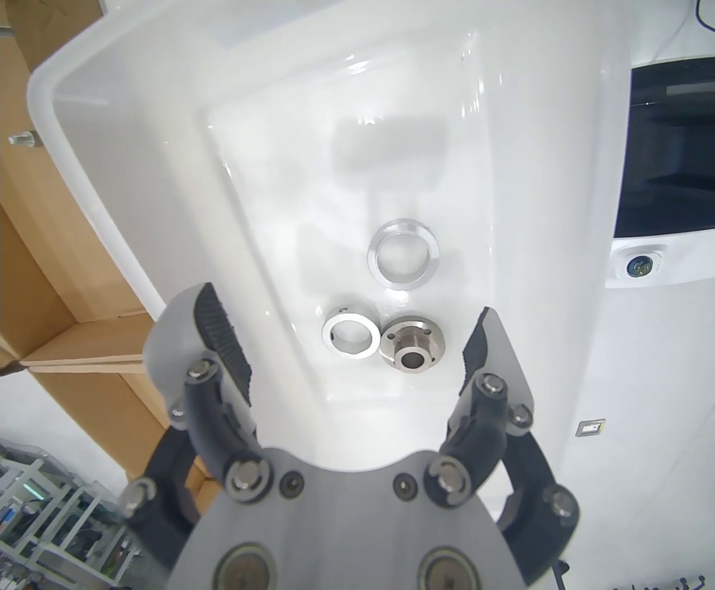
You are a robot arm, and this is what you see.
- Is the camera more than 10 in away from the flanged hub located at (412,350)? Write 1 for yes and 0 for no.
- 0
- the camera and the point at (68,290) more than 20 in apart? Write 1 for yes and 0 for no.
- 0
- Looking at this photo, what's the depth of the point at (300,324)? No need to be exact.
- roughly 10 in
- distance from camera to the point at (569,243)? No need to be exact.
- roughly 7 in
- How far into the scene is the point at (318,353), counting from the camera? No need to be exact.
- roughly 10 in
